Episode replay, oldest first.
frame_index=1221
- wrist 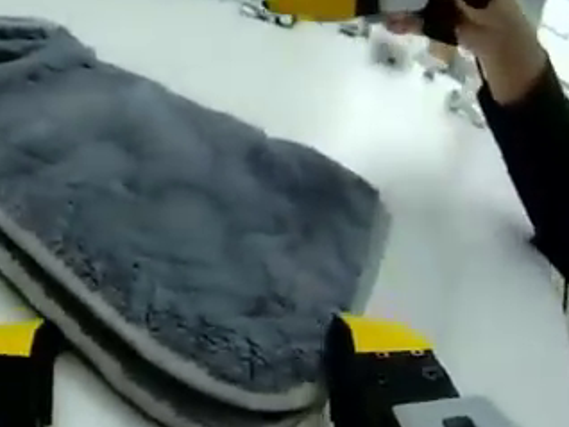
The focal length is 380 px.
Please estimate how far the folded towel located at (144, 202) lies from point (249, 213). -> About 4.8 cm
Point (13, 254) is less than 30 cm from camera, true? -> Yes
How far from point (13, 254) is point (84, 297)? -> About 3.7 cm
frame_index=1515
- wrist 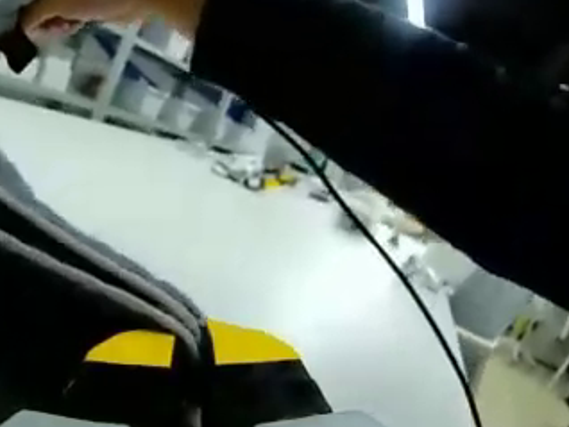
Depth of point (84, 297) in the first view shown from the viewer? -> About 10.9 cm
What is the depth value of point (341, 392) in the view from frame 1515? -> About 28.9 cm
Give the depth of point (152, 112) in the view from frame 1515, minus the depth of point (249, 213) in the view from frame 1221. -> 282.6 cm
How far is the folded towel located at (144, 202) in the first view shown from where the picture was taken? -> About 14.8 cm
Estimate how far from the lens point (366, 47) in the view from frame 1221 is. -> About 137.1 cm
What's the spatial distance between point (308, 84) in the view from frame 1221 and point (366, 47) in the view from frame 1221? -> About 100.2 cm
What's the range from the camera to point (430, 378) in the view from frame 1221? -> About 9.3 cm
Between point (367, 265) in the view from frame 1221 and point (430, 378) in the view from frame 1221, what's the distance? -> About 9.1 cm
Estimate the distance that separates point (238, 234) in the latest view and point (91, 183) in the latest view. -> About 24.5 cm
